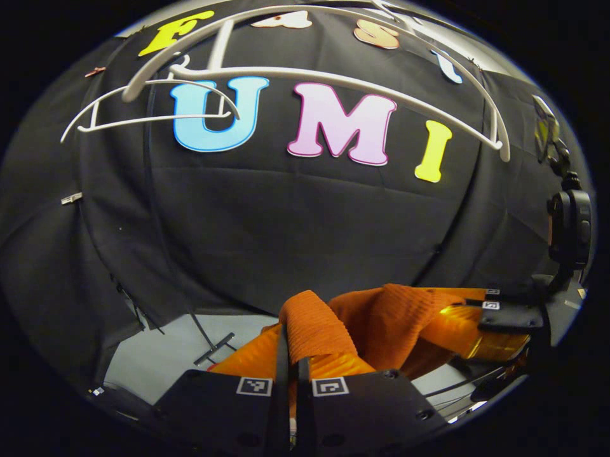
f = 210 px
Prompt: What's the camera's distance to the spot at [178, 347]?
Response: 775 mm

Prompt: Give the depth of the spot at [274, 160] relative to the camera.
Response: 584 mm

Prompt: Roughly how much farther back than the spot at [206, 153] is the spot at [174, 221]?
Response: 110 mm

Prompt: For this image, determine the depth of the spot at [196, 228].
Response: 673 mm

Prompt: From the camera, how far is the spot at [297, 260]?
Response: 810 mm

